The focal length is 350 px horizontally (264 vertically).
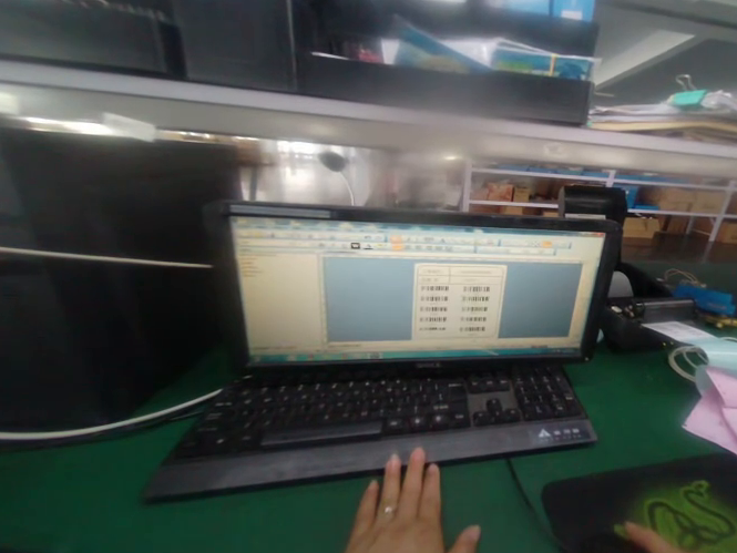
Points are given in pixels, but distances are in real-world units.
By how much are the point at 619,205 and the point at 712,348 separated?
524 mm

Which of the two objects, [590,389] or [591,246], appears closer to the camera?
[591,246]

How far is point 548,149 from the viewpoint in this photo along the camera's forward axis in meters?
0.32

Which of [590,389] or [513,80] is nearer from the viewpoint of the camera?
[513,80]

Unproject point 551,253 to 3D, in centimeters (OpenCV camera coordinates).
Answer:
(21.0, -3.4, 38.3)

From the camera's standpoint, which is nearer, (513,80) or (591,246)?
(513,80)

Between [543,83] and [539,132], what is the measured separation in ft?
0.20

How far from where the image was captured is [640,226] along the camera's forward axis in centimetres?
396.4

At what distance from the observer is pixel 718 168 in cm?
29.3

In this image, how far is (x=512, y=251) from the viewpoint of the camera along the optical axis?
0.39 m

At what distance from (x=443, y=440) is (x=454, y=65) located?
1.651 ft

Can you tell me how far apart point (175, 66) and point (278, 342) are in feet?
1.20

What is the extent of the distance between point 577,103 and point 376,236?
0.900 ft

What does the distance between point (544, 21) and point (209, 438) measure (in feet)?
2.09

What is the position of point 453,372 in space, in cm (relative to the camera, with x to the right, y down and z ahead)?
(11.6, 17.9, 51.1)

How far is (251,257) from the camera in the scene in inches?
17.81

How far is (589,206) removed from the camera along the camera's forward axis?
740 millimetres

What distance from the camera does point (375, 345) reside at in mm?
483

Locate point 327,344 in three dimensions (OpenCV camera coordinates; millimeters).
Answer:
(-41, 106, 492)

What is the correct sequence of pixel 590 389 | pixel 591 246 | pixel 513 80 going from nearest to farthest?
pixel 513 80 → pixel 591 246 → pixel 590 389

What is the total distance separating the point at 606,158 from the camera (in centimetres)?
32.0

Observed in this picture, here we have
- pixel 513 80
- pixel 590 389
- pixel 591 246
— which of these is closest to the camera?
pixel 513 80

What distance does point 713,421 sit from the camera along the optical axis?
0.37 metres
